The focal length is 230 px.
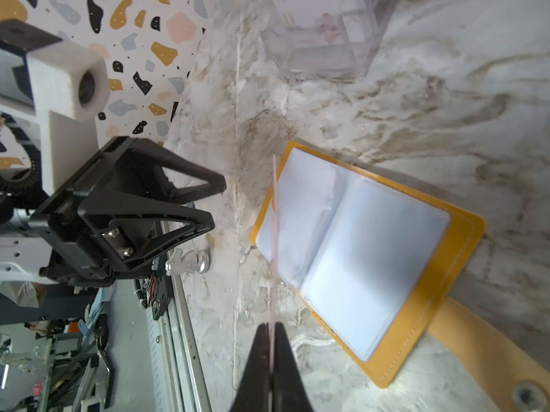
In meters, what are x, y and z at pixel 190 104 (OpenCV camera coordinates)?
(-0.171, -0.192, 0.463)

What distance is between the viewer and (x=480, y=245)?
4.63 inches

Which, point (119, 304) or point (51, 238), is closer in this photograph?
point (51, 238)

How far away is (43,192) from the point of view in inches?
6.78

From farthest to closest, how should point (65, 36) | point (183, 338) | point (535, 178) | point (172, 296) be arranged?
point (65, 36), point (172, 296), point (183, 338), point (535, 178)

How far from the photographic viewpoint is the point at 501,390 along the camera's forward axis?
0.090m

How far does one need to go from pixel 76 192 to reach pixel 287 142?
0.173m

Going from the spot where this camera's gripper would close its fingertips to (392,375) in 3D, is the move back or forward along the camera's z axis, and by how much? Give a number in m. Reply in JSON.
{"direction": "forward", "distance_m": 0.036}

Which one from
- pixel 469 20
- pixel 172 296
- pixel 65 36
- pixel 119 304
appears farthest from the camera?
pixel 119 304

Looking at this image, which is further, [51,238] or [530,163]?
[51,238]

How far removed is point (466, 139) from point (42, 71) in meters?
0.222

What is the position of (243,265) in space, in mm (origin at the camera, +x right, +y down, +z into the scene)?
(-34, 60, 252)

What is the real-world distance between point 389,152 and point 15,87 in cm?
21.4

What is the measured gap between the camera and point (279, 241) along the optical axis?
0.668 ft

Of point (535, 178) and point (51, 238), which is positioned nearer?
point (535, 178)

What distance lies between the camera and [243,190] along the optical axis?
0.276 metres

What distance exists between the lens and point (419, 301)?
4.94 inches

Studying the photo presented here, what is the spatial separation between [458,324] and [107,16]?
67.7cm

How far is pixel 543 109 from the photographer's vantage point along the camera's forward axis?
109 millimetres

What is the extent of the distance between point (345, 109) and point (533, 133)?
0.109m

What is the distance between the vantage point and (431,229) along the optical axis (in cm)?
12.5

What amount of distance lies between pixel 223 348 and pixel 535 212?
0.268m

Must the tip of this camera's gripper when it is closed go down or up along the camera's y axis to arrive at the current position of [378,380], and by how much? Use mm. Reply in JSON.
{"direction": "down", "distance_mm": 45}

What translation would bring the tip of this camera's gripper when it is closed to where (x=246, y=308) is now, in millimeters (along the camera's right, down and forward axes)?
(-26, 49, 142)

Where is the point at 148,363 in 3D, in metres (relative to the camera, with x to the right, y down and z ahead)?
(-0.217, 0.253, 0.394)

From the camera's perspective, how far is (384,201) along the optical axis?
14.4 centimetres

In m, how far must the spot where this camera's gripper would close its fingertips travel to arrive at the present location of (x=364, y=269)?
0.081
